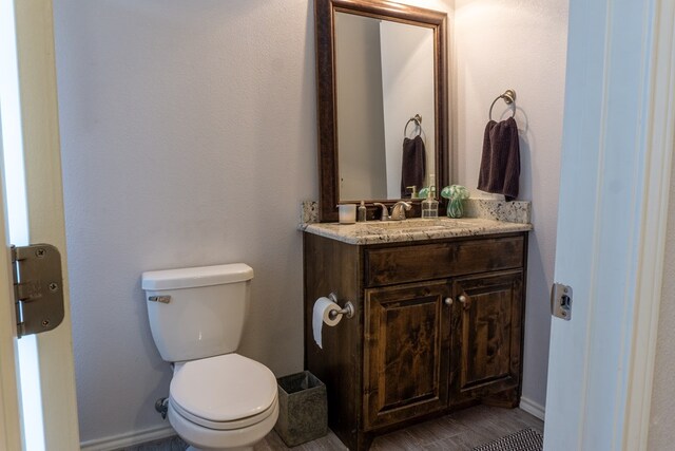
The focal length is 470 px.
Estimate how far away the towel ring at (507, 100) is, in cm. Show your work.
Edges: (514, 90), (489, 121)
Actual span ≈ 19.6 cm
Apparent span = √((514 - 489)² + (121 - 90)²) = 40 px
Depth = focal length · actual span / apparent span = 470 · 19.6 / 40 = 230.3 cm
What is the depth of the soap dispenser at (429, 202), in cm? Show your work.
Edges: (431, 185), (430, 218)
Actual span ≈ 17.8 cm
Apparent span = √((431 - 430)² + (218 - 185)²) = 33 px
Depth = focal length · actual span / apparent span = 470 · 17.8 / 33 = 253.5 cm
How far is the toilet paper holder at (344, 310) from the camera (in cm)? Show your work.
Edges: (329, 312), (355, 312)
Actual span ≈ 10.6 cm
Apparent span = 355 - 329 = 26 px
Depth = focal length · actual span / apparent span = 470 · 10.6 / 26 = 191.6 cm
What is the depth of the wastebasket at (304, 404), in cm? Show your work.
Edges: (300, 371), (300, 445)
Actual span ≈ 32.5 cm
Apparent span = 445 - 371 = 74 px
Depth = focal length · actual span / apparent span = 470 · 32.5 / 74 = 206.4 cm
